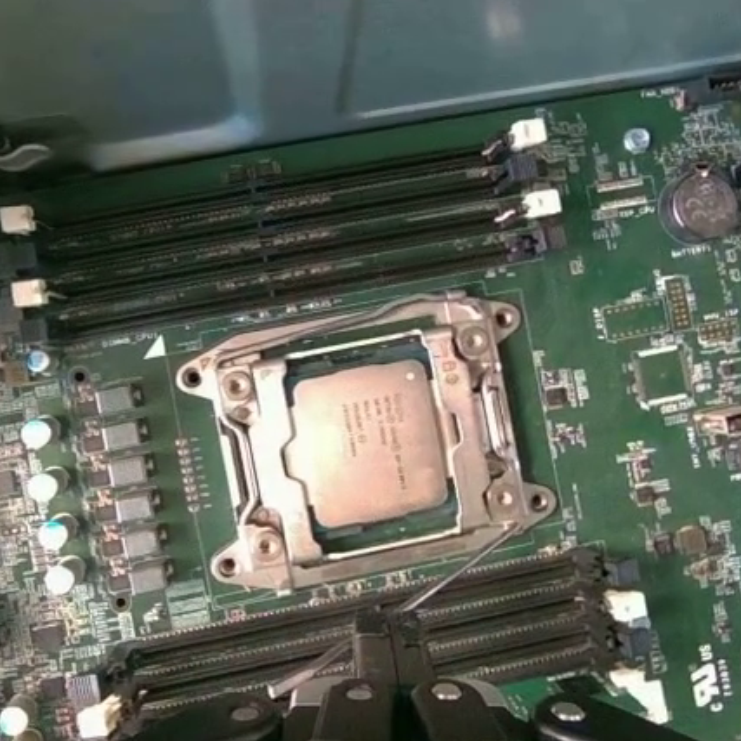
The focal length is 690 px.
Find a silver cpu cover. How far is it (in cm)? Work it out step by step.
Pixel: (372, 441)
Opposite edges: (226, 467), (508, 413)
Span in the image = √((508 - 226)² + (467 - 413)²) = 287 px
Real span ≈ 8.2 cm
Distance = focal length · real span / span in the image = 690 · 8.2 / 287 = 19.7 cm
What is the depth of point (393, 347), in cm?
20.0
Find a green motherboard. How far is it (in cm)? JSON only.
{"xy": [94, 346], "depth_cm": 19.9}
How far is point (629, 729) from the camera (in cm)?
9.7
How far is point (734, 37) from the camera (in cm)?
19.2
